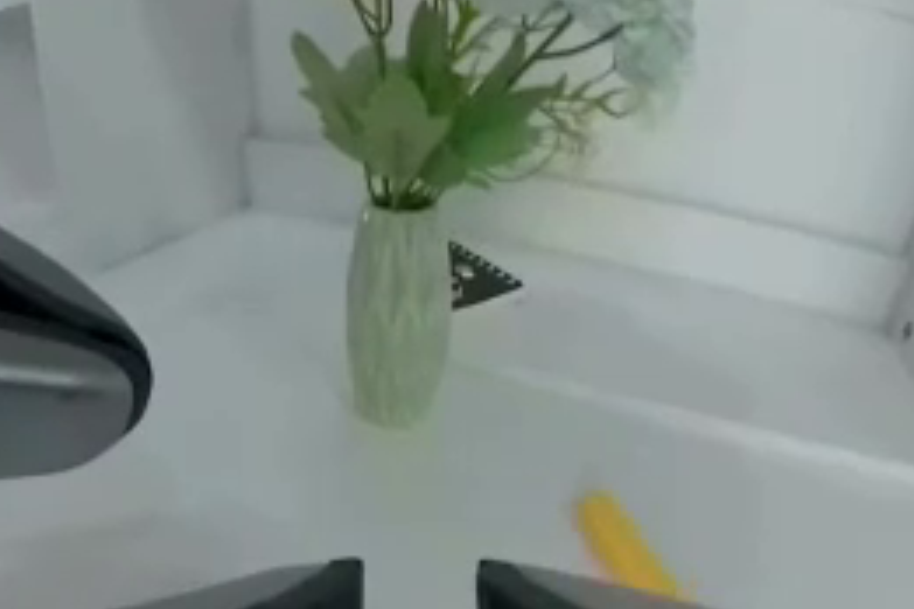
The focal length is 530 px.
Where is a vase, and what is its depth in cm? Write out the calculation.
Position in the image: (397, 313)
Edges: (348, 316), (449, 316)
Apparent size = 449 - 348 = 101 px
Actual size ≈ 4.9 cm
Depth = focal length * actual size / apparent size = 530 * 4.9 / 101 = 25.7 cm
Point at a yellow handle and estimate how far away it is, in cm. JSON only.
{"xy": [621, 544], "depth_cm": 21.6}
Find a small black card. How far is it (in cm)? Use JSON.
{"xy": [488, 281], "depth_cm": 40.1}
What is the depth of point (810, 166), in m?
0.38
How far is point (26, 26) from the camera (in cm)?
51.8
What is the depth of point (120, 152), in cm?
43.8
